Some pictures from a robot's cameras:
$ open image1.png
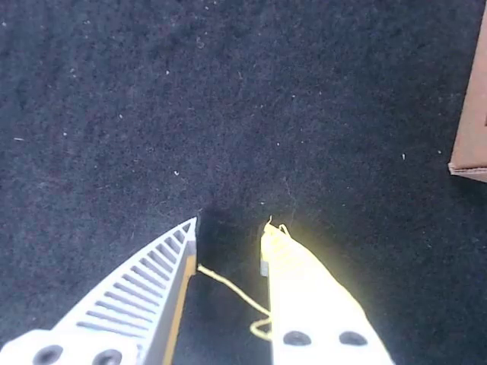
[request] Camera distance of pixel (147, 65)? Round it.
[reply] 14 centimeters
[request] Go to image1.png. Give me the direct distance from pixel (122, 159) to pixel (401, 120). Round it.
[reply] 11 centimeters
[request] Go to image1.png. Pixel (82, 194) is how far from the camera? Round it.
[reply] 14 centimeters
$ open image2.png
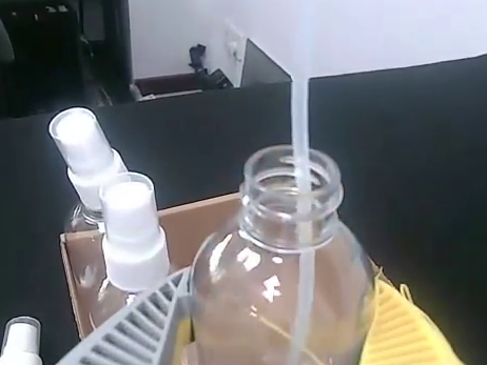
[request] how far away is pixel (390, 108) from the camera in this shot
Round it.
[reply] 53 centimeters
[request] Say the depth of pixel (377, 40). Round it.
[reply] 91 centimeters
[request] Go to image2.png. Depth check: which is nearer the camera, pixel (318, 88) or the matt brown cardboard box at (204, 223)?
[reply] The matt brown cardboard box at (204, 223)
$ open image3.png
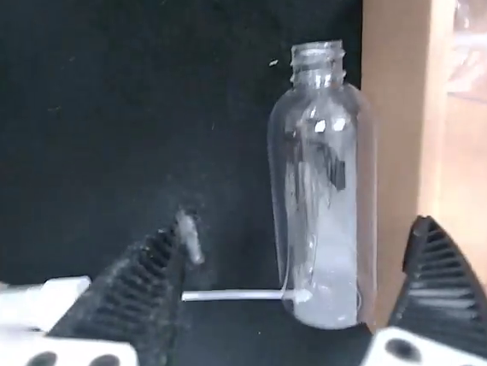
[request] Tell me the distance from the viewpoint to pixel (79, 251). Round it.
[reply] 18 centimeters
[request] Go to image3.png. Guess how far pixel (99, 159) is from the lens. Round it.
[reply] 17 centimeters
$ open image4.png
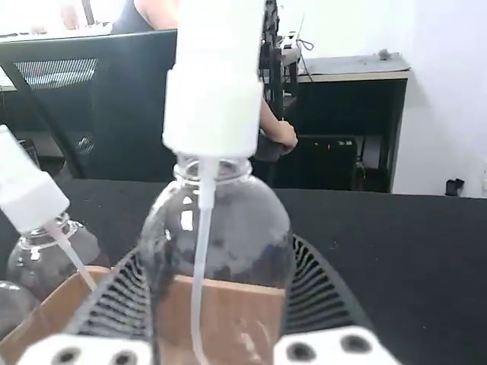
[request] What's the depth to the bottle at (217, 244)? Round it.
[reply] 10 centimeters
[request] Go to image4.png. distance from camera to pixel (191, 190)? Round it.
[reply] 10 centimeters
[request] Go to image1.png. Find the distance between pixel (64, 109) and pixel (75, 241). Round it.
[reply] 5 centimeters
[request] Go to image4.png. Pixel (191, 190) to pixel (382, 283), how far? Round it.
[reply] 20 centimeters
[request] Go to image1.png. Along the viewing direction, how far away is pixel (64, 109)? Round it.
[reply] 14 centimeters
